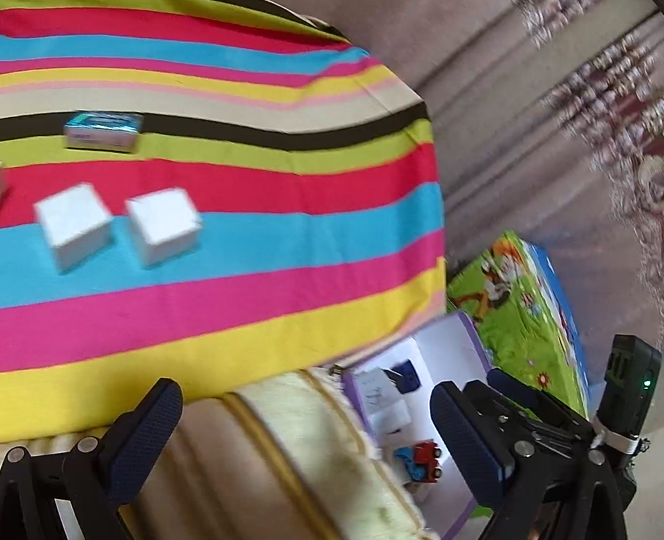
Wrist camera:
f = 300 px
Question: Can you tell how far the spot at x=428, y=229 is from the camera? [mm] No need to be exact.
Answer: 359

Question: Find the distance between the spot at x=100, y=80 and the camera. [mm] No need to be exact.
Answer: 234

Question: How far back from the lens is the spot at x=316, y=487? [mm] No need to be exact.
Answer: 123

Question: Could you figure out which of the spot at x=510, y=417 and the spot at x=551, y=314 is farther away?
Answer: spot at x=551, y=314

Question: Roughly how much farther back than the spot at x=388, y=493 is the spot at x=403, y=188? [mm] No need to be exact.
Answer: 250

